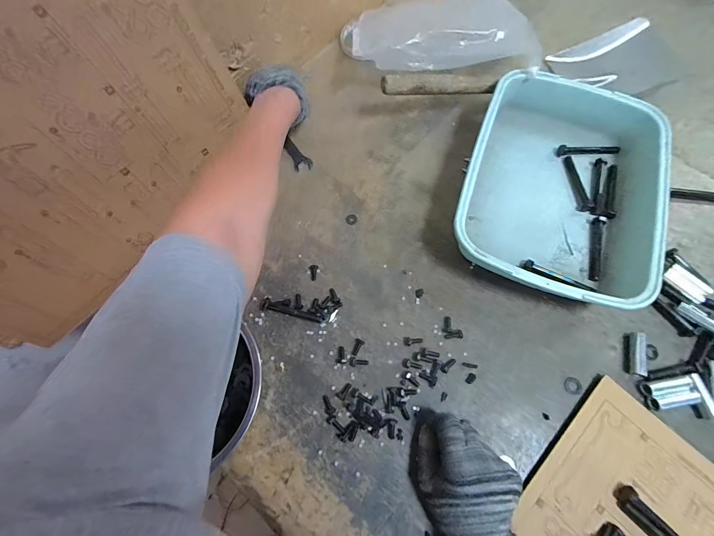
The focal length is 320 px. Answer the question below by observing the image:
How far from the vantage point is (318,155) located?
1.579 feet

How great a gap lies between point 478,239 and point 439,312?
116mm

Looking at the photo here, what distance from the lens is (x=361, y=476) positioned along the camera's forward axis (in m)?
0.339

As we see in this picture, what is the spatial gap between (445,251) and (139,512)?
14.95 inches

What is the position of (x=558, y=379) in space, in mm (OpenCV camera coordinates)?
(237, 130, 372)

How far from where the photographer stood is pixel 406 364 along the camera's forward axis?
14.75 inches

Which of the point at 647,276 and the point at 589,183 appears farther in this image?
the point at 589,183

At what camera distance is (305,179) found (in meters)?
0.470

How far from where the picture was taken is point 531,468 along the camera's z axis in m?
0.340

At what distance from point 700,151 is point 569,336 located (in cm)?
39.8

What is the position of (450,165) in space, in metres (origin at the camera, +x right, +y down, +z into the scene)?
(0.142, -0.156, 0.483)

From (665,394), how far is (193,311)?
48.9cm

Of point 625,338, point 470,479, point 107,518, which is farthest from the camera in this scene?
point 625,338

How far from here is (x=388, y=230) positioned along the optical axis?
43.9 cm

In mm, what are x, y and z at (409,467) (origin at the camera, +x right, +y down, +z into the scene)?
(56, 215, 341)

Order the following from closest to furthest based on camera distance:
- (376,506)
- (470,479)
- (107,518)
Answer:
1. (107,518)
2. (470,479)
3. (376,506)

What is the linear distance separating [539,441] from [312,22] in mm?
677

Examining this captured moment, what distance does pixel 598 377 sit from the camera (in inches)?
14.55

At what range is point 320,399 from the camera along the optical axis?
363mm

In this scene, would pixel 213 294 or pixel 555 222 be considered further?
pixel 555 222

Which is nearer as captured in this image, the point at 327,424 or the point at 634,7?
the point at 327,424

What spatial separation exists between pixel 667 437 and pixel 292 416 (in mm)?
416

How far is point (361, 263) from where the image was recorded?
425 mm
